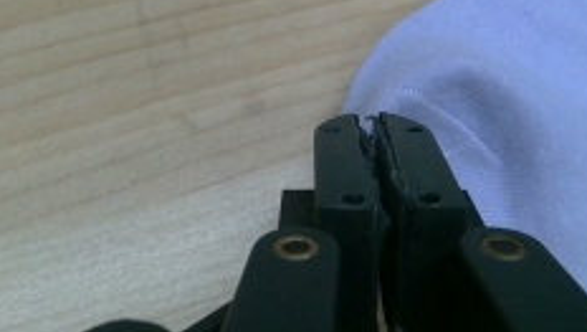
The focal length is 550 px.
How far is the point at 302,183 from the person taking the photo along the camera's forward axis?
0.127 m

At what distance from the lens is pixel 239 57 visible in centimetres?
13.6

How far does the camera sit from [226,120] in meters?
0.130

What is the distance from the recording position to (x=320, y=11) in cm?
14.3

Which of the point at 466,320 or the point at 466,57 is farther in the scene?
the point at 466,57

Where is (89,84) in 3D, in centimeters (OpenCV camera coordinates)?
(-4.8, -1.9, 13.0)

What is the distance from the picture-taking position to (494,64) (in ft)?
0.397

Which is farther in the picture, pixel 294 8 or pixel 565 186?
pixel 294 8

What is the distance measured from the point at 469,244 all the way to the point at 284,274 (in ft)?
0.082

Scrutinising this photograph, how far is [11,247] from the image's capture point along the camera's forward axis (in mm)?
117

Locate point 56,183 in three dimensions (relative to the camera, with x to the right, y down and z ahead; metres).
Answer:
(-0.051, 0.004, 0.122)

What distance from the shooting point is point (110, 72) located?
0.431 feet

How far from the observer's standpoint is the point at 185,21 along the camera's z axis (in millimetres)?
138

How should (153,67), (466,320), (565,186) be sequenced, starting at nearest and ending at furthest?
1. (466,320)
2. (565,186)
3. (153,67)

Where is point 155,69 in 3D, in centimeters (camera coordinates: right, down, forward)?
(-3.3, -2.3, 13.3)

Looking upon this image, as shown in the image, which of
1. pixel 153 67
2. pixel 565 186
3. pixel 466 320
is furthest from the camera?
pixel 153 67

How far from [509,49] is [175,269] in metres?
0.092

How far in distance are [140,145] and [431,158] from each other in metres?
0.069

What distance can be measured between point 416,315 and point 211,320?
0.030 m

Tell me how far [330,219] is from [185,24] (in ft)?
0.263

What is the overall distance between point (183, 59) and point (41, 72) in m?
0.033

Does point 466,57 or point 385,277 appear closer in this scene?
point 385,277

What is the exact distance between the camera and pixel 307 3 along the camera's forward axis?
0.143 meters
